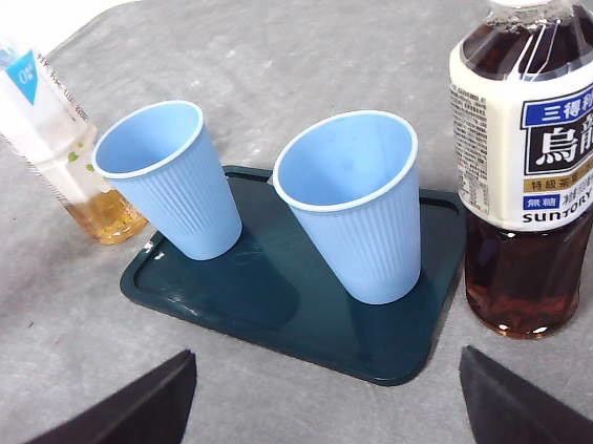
Moving forward 28 cm along where it's aimed, does the hand stay short of the tray at (x=297, y=304)? no
If the end effector should aim straight at the tea bottle at (x=528, y=167), what in-plane move is needed, in cm? Number only. Count right and down as positive. (7.9, -3.5)
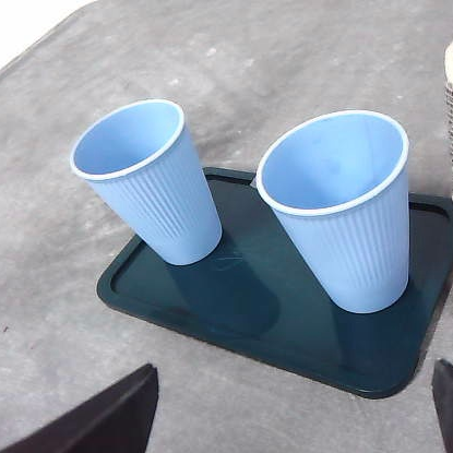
Moving forward 37 cm along where it's aimed, does the hand stay short of the tray at (x=265, y=317)? no
